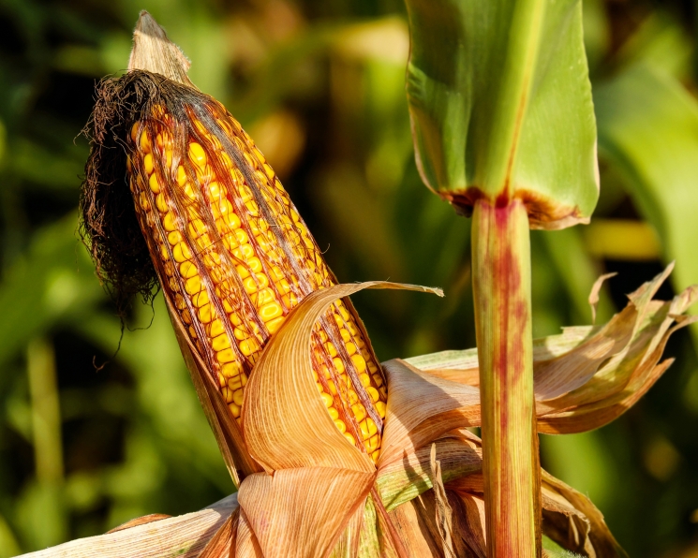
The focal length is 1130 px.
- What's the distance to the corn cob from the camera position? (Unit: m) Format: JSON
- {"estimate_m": 0.368}
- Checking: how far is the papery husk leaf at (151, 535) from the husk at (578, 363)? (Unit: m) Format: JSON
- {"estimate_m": 0.160}
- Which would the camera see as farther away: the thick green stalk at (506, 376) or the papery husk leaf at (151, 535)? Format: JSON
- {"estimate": "papery husk leaf"}
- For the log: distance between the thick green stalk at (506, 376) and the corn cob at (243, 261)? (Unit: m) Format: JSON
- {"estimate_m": 0.097}
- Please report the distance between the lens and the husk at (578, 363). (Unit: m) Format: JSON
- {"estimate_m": 0.402}
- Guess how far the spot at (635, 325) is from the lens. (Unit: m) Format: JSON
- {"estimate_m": 0.398}
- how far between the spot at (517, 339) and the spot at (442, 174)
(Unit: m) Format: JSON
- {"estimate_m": 0.052}
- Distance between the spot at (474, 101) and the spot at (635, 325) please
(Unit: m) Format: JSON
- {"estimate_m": 0.123}
